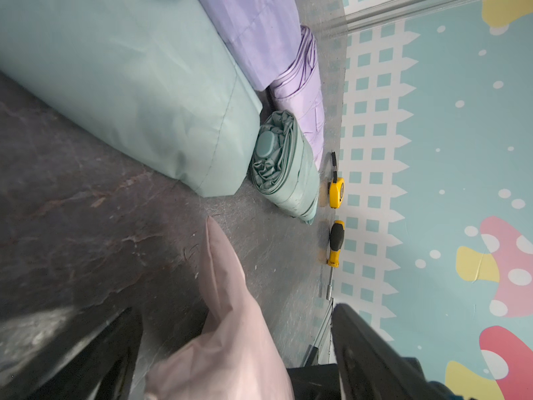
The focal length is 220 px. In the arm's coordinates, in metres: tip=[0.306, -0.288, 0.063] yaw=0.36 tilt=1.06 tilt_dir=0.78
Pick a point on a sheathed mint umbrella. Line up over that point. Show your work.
Sheathed mint umbrella: at (285, 177)
Spot straight below the gripper: (157, 289)
Offset right in the picture ≈ 0.095 m
Offset up in the picture ≈ 0.055 m
Picture right, in the arm's axes = (cos(yaw), sin(yaw)) = (cos(0.36), sin(0.36)) = (0.936, 0.352)
Picture up, in the arm's axes = (-sin(yaw), cos(yaw)) = (-0.352, 0.936)
Move = offset right · picture right + offset up · picture up = 0.095 · (0.936, 0.352) + 0.055 · (-0.352, 0.936) = (0.070, 0.085) m
Goal = tip + move = (0.306, -0.288) + (0.070, 0.085) = (0.376, -0.203) m
Length of the move = √(0.070² + 0.085²) = 0.110 m
Lined up before moving (within 0.02 m)? 0.110 ≥ 0.02, so no
